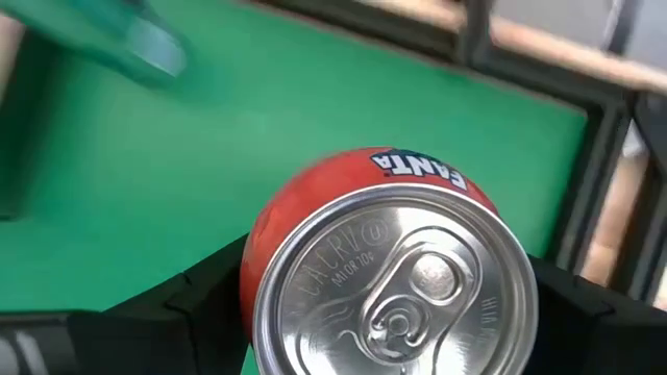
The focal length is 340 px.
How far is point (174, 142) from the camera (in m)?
0.26
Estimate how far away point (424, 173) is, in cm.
6.2
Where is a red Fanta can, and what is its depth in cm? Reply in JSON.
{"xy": [396, 259], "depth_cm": 5.9}
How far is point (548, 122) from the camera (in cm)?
24.2
